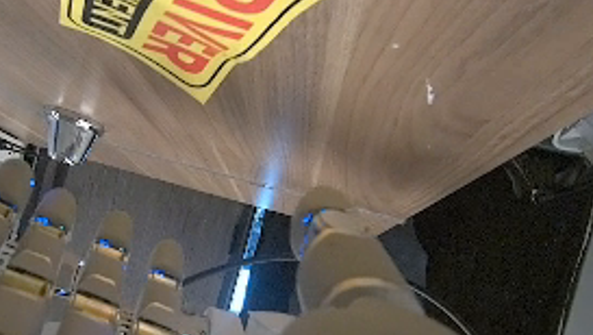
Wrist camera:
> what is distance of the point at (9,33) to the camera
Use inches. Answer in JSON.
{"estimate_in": 12.8}
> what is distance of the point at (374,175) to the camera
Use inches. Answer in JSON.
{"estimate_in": 18.0}
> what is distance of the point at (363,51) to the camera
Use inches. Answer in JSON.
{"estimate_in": 9.8}
